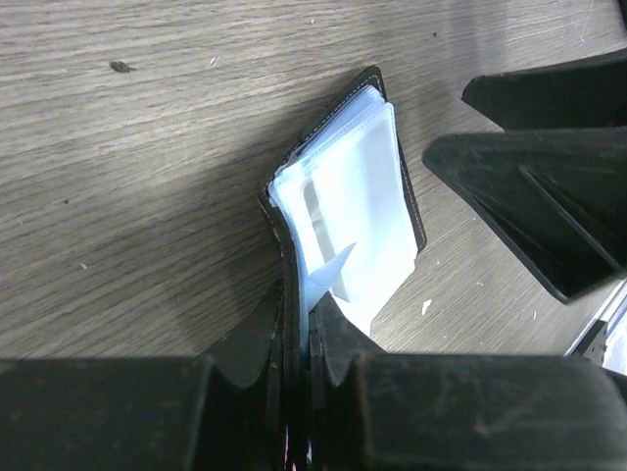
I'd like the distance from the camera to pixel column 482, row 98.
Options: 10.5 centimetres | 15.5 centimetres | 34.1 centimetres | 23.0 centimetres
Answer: 23.0 centimetres
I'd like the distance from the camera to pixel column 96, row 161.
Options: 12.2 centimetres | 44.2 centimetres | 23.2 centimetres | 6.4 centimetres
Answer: 12.2 centimetres
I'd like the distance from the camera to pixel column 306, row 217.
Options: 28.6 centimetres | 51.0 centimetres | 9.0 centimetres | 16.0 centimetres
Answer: 16.0 centimetres
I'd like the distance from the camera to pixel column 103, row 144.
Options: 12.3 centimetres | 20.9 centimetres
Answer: 12.3 centimetres
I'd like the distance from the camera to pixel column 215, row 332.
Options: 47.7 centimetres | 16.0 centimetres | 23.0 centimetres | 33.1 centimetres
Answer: 16.0 centimetres
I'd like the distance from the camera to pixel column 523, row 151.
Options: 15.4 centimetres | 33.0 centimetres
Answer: 15.4 centimetres
